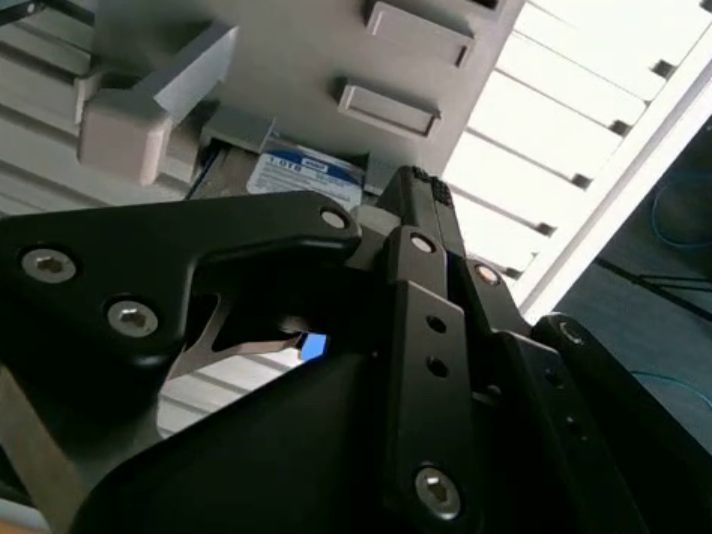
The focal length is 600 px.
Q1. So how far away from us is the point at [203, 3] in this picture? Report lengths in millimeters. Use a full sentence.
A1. The range from the camera to the point at [203, 3] is 317 millimeters.

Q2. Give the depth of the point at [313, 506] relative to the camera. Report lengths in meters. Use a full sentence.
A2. Measured from the camera, the point at [313, 506] is 0.066 meters away.

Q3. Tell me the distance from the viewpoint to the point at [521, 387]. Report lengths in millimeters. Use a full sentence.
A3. The camera is separated from the point at [521, 387] by 90 millimeters.

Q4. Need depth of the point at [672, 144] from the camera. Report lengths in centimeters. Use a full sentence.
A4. The range from the camera to the point at [672, 144] is 34.9 centimeters.

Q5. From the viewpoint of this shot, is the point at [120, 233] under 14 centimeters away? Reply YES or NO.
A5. YES

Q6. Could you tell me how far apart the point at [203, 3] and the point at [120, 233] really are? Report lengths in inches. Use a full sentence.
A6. A string stretched from the point at [203, 3] to the point at [120, 233] would measure 10.7 inches.

